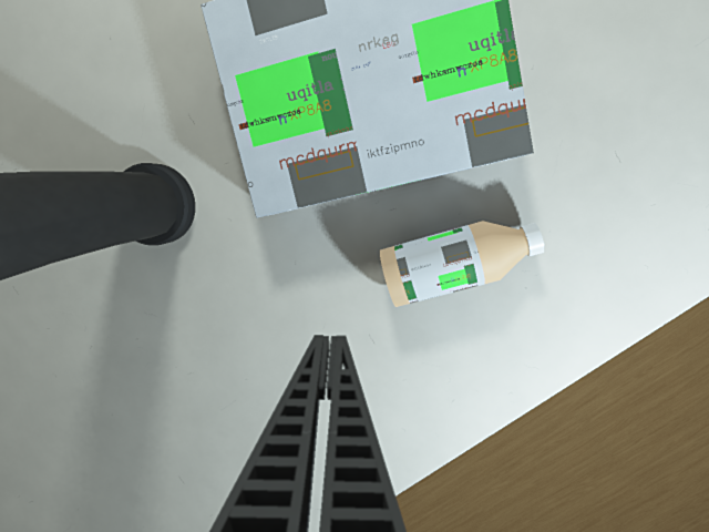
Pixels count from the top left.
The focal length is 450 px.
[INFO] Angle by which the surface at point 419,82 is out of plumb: 90°
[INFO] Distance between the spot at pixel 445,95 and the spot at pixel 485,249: 14 cm
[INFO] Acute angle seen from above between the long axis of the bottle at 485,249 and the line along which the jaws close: 18°
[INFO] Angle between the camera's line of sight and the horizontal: 78°
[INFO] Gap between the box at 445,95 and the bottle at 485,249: 5 cm
